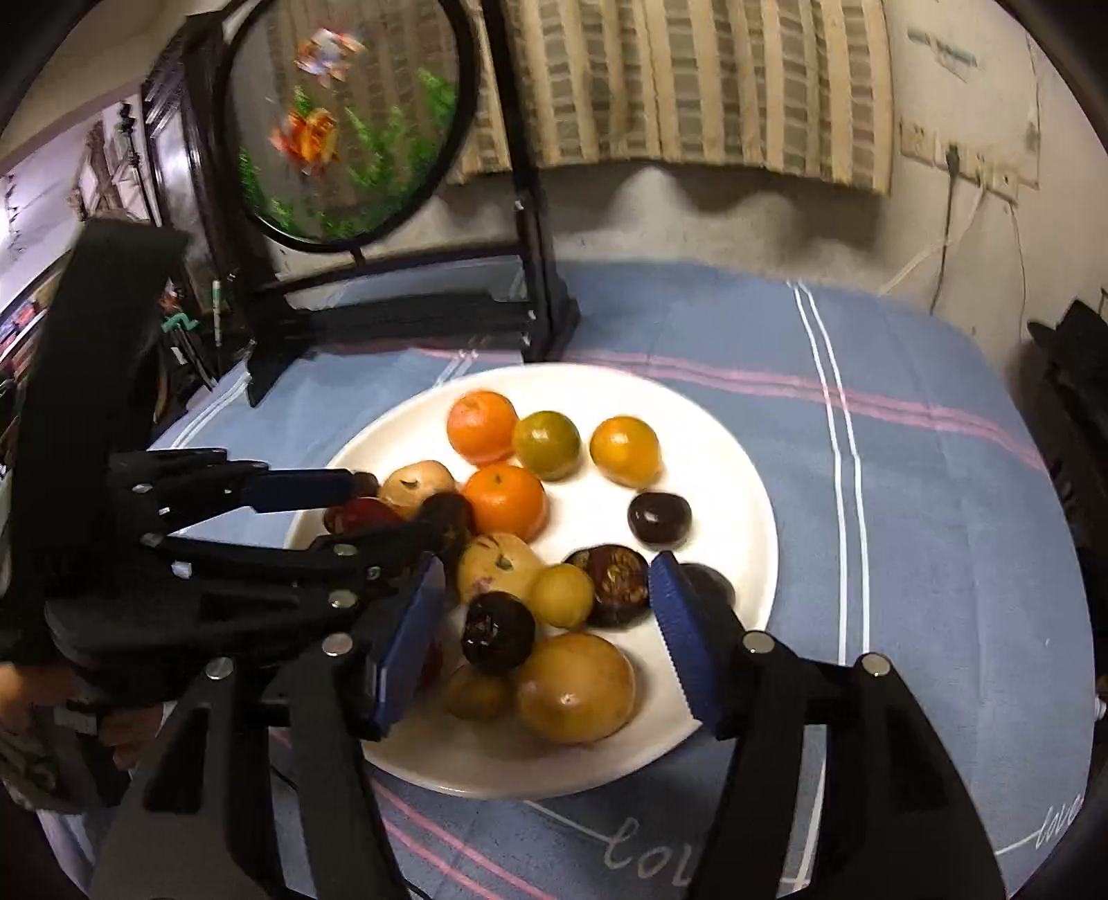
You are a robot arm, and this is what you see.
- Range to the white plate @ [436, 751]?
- roughly 0.138 m
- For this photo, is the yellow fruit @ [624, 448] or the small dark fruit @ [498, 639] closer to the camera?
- the small dark fruit
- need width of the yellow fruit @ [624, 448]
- roughly 0.041 m
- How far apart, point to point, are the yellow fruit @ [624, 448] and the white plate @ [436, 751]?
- roughly 0.173 m
